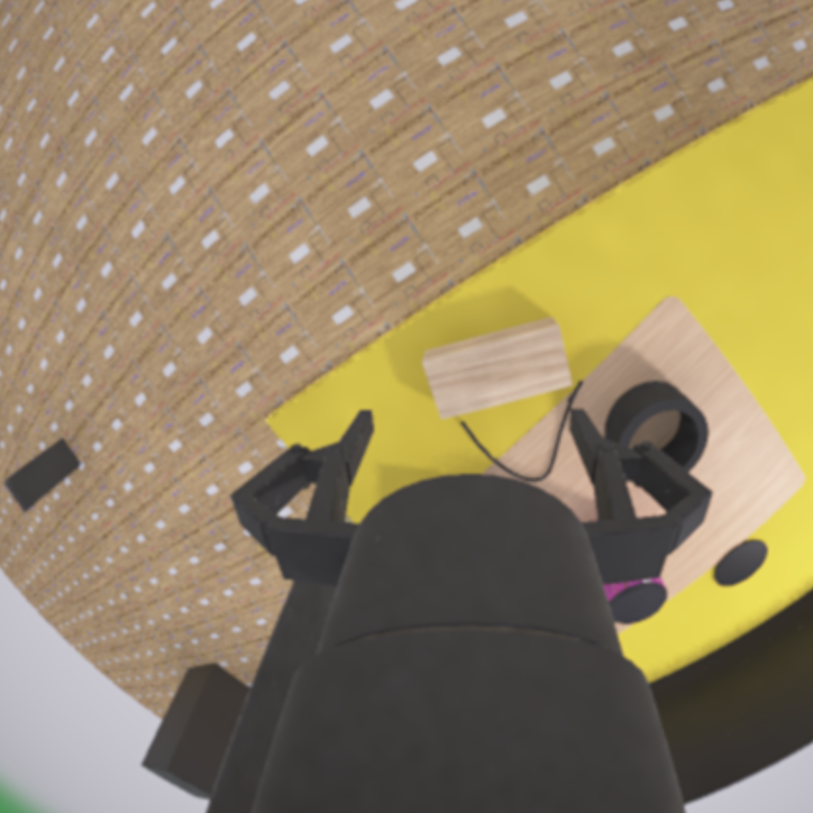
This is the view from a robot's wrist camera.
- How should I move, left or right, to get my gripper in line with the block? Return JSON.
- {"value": "right"}
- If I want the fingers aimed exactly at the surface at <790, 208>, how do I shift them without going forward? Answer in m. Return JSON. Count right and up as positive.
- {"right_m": 0.337, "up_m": 0.111}
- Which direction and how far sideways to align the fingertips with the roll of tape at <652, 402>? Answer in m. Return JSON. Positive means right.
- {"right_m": 0.167}
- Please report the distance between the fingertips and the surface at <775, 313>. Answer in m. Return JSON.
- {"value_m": 0.405}
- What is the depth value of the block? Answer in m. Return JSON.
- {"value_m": 0.393}
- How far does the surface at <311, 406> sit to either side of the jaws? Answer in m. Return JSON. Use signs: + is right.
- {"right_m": -0.165}
